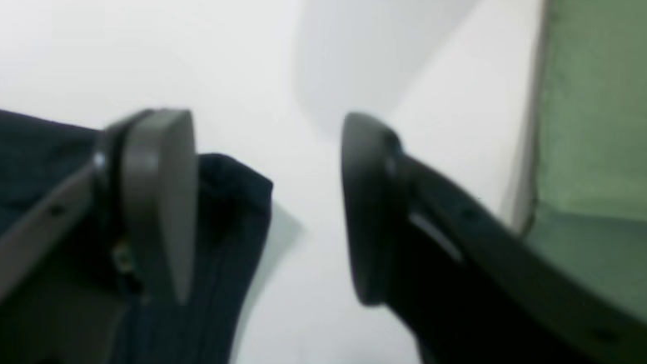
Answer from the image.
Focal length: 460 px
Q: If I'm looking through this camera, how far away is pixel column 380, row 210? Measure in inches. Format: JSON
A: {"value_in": 3.6}
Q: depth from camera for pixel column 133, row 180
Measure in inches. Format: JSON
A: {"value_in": 3.1}
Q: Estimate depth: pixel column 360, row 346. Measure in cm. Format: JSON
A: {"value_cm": 25.3}
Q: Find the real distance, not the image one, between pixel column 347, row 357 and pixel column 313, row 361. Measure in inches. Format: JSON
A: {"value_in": 0.8}
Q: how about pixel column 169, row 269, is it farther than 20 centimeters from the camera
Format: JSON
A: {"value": false}
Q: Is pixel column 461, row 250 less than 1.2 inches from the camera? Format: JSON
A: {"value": false}
